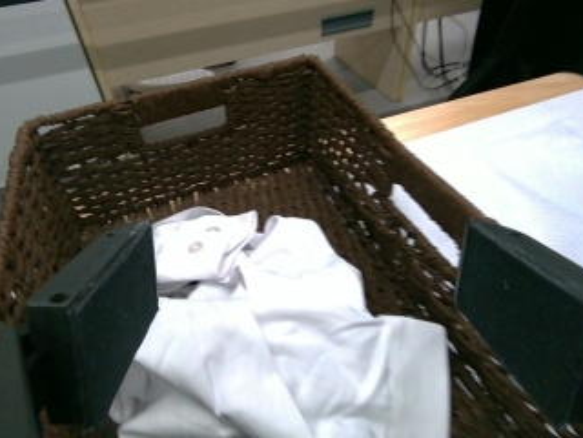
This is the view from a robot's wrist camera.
Operator: What's the z-distance of the point at (319, 395) from the camera (mm)? Digits only.
Robot: 190
Operator: So how far away from us is the point at (276, 369) in this picture (mm)? Digits only.
Robot: 187
Operator: How long would a straight line from the point at (403, 121) to the shirt near (290, 311) be (mm)? Digits only.
Robot: 397
